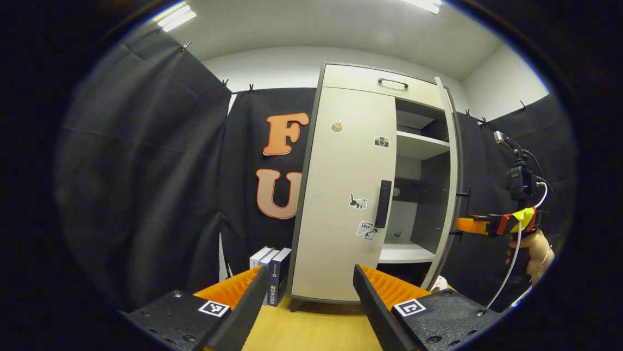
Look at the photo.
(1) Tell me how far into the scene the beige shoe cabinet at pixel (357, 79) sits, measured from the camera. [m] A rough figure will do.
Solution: 0.56 m
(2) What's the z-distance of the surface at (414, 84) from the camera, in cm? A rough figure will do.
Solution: 53 cm
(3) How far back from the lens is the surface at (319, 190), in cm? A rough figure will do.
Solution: 51 cm
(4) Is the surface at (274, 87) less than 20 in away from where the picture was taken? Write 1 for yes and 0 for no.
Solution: 0
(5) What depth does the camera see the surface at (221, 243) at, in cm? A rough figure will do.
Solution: 102 cm
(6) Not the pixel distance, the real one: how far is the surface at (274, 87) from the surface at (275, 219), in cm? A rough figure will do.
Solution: 108 cm
